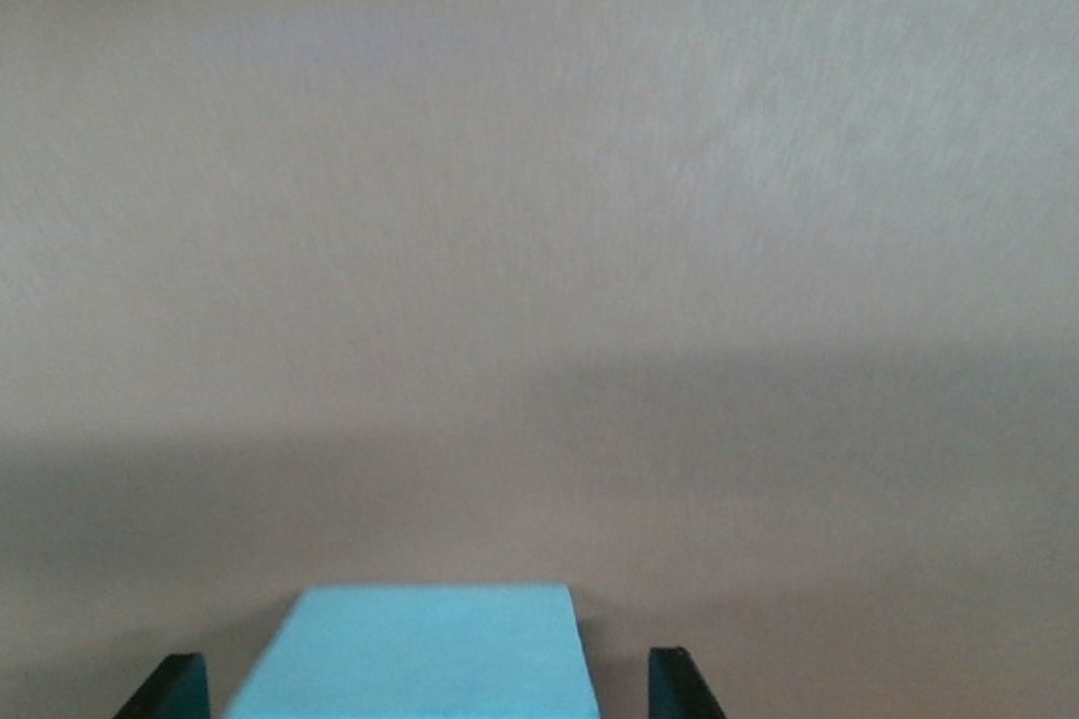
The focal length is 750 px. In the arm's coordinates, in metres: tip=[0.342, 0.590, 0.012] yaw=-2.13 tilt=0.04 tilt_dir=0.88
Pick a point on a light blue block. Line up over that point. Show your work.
Light blue block: pixel (405, 718)
Where the gripper would land: (431, 659)
Gap right in the image ≈ -0.001 m
Gap up in the image ≈ 0.010 m (measured in the arm's xy plane; from this camera angle, the point appears below the landing spot)
Image right, in the arm's axes = (cos(yaw), sin(yaw)) = (cos(-2.13), sin(-2.13)) = (-0.531, -0.848)
Image up, in the arm's axes = (-sin(yaw), cos(yaw)) = (0.848, -0.531)
Move = gap right × image right + gap up × image up = -0.001 × (-0.531, -0.848) + 0.010 × (0.848, -0.531) = (0.009, -0.004) m
Goal = tip + move = (0.342, 0.590) + (0.009, -0.004) = (0.351, 0.586) m
Distance to move = √(0.009² + (-0.004)²) = 0.010 m
Lined up already (within 0.02 m)? 0.010 < 0.02, so yes
